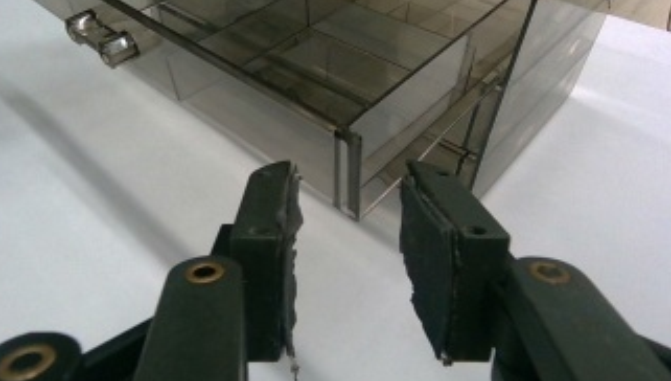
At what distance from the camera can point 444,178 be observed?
0.317 ft

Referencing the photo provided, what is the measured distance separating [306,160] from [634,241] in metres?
0.168

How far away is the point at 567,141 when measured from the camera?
24.7 cm

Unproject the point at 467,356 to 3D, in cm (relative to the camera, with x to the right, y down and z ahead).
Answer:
(2.3, 2.9, 8.1)

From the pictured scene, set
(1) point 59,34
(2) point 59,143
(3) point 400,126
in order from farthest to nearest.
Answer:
1. (1) point 59,34
2. (2) point 59,143
3. (3) point 400,126

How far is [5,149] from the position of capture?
0.233m

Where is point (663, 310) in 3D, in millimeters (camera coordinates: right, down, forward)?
(124, 45, 180)

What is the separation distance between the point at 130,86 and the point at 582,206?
26.0cm

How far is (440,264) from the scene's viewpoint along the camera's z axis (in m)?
0.081

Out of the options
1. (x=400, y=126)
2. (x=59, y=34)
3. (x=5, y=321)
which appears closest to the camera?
(x=400, y=126)

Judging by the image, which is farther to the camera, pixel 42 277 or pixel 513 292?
pixel 42 277

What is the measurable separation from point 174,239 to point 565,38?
0.612 ft

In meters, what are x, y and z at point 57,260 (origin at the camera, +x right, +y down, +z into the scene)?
(-0.119, 0.030, 0.188)

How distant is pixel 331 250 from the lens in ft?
0.642

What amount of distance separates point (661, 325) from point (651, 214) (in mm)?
58

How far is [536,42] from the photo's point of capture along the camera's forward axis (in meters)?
0.155

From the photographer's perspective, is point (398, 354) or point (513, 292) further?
point (398, 354)

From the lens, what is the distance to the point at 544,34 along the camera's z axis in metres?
0.160

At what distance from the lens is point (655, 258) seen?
0.643 ft

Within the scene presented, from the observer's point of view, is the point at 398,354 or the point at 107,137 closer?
the point at 398,354

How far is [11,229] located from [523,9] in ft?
0.737

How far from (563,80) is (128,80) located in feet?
0.830

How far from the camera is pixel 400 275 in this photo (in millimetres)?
188
